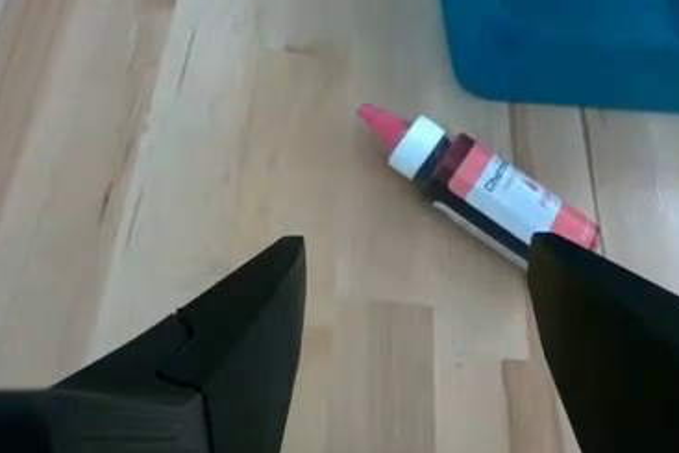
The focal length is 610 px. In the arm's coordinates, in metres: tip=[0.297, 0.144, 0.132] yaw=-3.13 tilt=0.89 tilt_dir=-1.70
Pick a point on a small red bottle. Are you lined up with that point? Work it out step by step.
Small red bottle: at (481, 191)
Where the gripper would land if it went straight down: (337, 394)
Offset right in the picture ≈ 0.054 m
Offset up in the picture ≈ 0.079 m
Picture right, in the arm's axes = (cos(yaw), sin(yaw)) = (cos(-3.13), sin(-3.13)) = (-1.000, -0.012)
Picture up, in the arm's axes = (-sin(yaw), cos(yaw)) = (0.012, -1.000)
Move = offset right × picture right + offset up × picture up = 0.054 × (-1.000, -0.012) + 0.079 × (0.012, -1.000) = (-0.053, -0.080) m
New position = tip + move = (0.297, 0.144) + (-0.053, -0.080) = (0.244, 0.064) m
Length of the move = √((-0.053)² + (-0.080)²) = 0.096 m
Lined up (within 0.02 m)? 0.096 ≥ 0.02, so no
